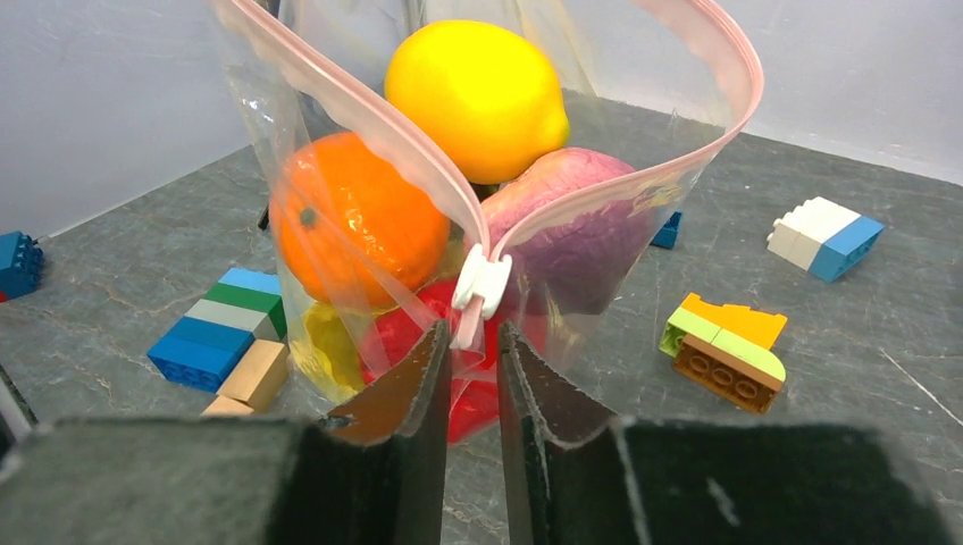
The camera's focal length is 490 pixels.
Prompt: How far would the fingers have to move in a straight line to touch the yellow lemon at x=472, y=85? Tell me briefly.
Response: The gap is 0.095 m.

